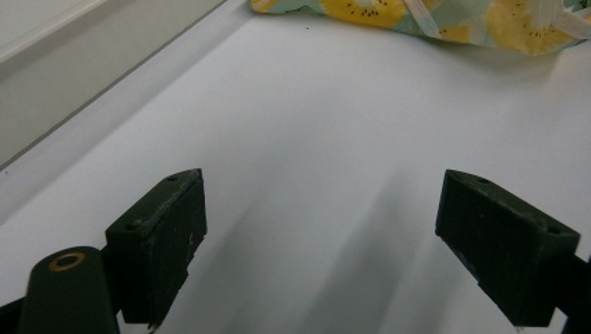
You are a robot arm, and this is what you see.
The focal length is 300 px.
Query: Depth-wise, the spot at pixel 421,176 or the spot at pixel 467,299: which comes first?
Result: the spot at pixel 467,299
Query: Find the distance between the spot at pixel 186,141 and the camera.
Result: 13.6cm
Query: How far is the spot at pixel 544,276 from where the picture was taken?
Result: 6.4cm
